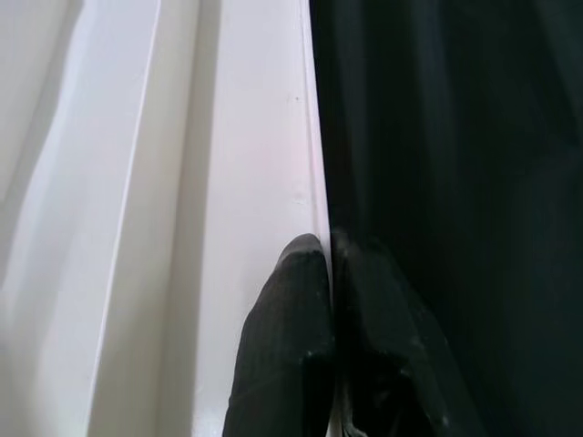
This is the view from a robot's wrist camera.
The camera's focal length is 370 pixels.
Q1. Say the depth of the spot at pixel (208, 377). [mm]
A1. 98

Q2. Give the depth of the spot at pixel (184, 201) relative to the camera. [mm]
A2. 128

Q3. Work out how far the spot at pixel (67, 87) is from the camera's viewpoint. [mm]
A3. 162

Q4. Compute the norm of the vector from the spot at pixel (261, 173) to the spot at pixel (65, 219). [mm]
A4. 74

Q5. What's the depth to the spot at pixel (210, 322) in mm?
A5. 104

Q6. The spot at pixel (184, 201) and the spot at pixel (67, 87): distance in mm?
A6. 88

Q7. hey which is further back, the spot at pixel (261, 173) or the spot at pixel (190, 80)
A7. spot at pixel (190, 80)

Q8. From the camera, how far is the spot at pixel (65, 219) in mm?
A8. 133

